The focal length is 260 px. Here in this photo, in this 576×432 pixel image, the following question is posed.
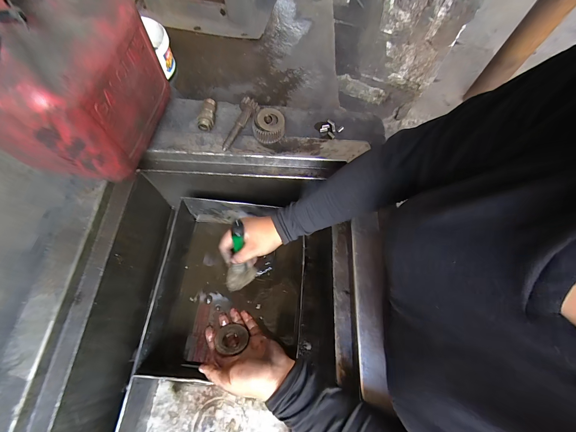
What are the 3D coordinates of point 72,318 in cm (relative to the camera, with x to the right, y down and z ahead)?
(-33.0, 15.7, 40.4)

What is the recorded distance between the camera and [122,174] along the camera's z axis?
1.423 feet

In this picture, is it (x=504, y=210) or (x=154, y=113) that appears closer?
(x=504, y=210)

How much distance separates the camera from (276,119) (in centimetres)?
49.9

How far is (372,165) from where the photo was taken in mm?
372

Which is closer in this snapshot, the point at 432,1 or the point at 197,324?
the point at 197,324

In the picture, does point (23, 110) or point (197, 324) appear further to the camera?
point (197, 324)

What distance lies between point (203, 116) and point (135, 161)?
0.147 metres

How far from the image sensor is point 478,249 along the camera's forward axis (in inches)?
7.92

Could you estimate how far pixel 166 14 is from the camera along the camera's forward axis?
869 mm

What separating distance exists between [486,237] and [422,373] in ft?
0.402

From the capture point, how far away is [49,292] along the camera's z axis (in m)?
0.391

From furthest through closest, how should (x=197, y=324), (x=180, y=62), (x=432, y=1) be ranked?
(x=432, y=1), (x=180, y=62), (x=197, y=324)

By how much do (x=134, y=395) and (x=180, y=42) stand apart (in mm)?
865

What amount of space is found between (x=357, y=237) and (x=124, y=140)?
0.403m

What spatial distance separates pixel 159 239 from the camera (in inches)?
24.89

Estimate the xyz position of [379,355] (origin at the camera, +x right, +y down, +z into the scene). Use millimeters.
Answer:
(127, 194, 366)

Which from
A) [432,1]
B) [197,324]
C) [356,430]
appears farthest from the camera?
[432,1]

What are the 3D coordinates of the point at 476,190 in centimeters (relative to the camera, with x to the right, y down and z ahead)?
(15.5, -2.1, 21.7)

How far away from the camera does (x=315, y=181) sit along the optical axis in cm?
52.6

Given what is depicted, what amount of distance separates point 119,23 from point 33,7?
94 mm

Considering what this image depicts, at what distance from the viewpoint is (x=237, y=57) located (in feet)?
2.605

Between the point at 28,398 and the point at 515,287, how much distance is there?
0.558 meters
